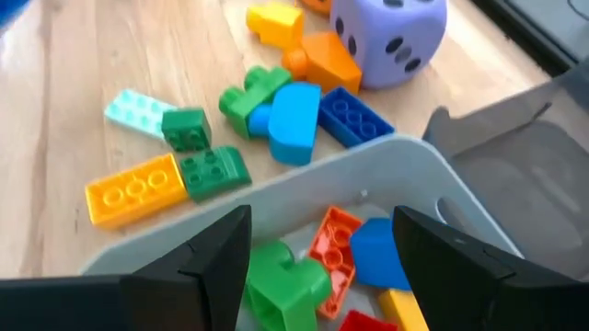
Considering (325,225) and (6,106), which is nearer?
(325,225)

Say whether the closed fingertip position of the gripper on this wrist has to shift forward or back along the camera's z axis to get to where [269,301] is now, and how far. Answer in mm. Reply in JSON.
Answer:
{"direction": "forward", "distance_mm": 42}

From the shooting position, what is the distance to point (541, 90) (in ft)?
0.756

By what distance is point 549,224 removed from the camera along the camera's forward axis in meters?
0.229

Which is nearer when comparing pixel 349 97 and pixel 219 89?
pixel 349 97

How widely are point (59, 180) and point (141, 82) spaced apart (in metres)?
0.116

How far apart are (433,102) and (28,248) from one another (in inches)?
14.07

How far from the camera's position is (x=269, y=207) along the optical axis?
0.561 feet

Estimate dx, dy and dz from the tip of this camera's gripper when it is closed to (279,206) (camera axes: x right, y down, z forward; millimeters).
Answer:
(-20, 5, 67)

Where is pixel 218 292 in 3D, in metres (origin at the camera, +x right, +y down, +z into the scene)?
(-0.019, 0.031, 0.072)

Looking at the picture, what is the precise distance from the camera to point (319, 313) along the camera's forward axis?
0.177 m

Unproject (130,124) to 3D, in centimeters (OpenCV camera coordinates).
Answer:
(-14.3, -3.7, 25.5)

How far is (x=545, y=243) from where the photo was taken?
221 mm

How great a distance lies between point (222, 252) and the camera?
0.241 feet

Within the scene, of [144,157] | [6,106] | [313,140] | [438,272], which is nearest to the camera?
[438,272]

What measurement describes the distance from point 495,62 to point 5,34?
20.95 inches

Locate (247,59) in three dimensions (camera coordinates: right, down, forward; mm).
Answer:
(-51, -113, 312)

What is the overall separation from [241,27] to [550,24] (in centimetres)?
34.2

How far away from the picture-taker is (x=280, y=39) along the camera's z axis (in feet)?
1.014

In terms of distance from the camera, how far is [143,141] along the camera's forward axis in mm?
259

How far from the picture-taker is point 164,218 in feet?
0.738

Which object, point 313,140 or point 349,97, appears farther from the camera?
point 349,97

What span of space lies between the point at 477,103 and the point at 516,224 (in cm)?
12.4

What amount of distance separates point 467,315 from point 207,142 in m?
0.220

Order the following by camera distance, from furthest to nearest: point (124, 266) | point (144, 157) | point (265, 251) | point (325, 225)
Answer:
point (144, 157), point (325, 225), point (265, 251), point (124, 266)

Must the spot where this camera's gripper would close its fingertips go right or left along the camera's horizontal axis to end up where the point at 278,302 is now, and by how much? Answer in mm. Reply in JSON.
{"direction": "left", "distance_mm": 19}

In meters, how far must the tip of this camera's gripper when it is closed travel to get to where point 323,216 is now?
0.115
